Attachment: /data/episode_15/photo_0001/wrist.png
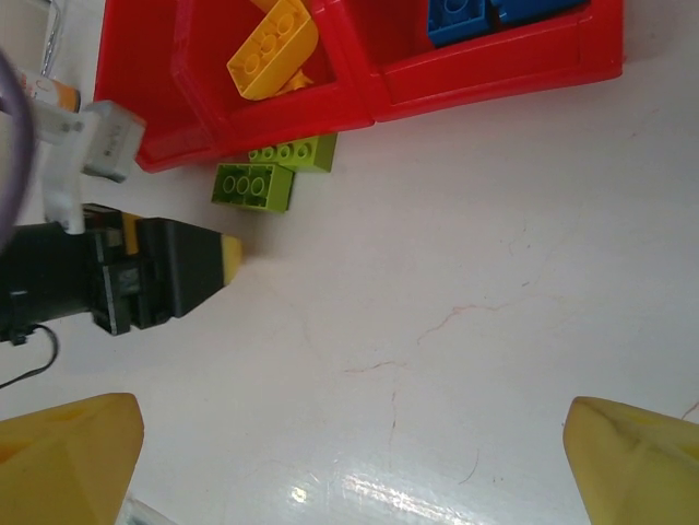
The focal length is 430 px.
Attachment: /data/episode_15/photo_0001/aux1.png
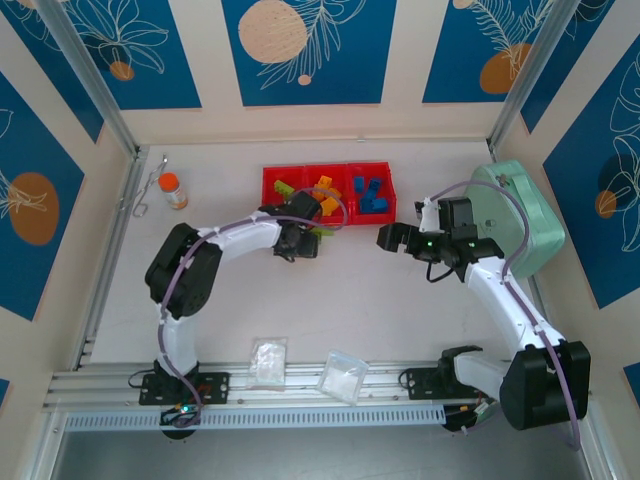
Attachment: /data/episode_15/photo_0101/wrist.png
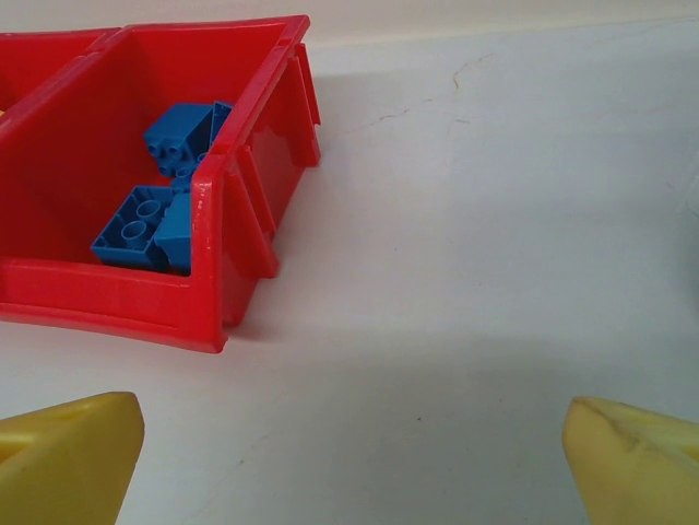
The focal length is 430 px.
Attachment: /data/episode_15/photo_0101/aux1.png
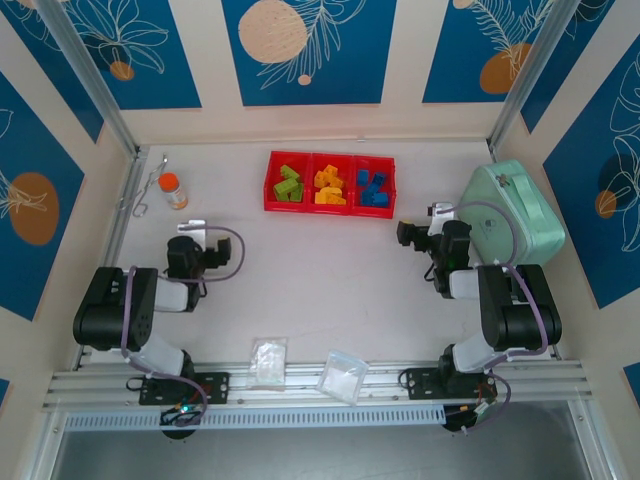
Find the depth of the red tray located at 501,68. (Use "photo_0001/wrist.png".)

7.7 inches

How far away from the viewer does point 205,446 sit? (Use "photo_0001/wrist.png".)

13.3 inches

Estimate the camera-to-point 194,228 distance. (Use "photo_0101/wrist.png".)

6.0 inches

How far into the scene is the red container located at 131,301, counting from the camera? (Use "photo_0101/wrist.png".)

6.5 inches

